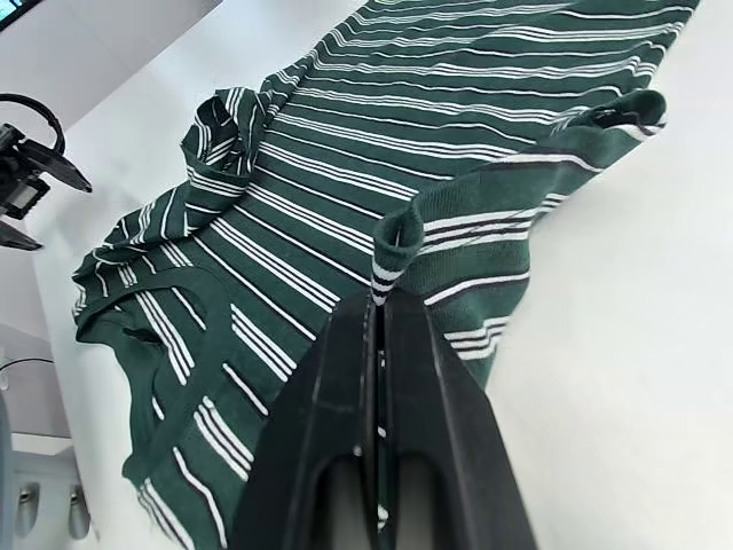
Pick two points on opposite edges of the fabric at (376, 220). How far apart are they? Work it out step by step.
Actual span ≈ 38.2 cm
Opposite edges: (128, 378), (682, 27)
Span in the image = √((682 - 128)² + (378 - 27)²) = 656 px
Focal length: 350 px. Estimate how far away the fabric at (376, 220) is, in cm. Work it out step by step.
Distance = focal length × actual span / span in the image = 350 × 38.2 / 656 = 20.4 cm
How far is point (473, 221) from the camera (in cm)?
11.7
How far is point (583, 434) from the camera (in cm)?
11.9
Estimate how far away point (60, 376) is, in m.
0.243
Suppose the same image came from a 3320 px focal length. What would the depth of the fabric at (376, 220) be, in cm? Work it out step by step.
Distance = focal length × actual span / span in the image = 3320 × 38.2 / 656 = 193.3 cm
